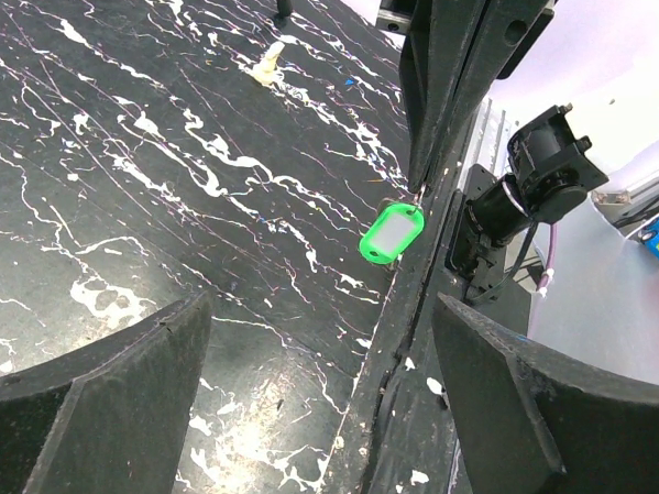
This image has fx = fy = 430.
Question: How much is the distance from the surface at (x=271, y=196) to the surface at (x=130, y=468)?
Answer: ~31 cm

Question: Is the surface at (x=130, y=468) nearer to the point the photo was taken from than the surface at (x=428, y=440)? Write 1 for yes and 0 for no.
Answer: 1

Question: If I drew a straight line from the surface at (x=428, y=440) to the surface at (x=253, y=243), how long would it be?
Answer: ~21 cm

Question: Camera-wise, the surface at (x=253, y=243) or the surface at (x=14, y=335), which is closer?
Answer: the surface at (x=14, y=335)

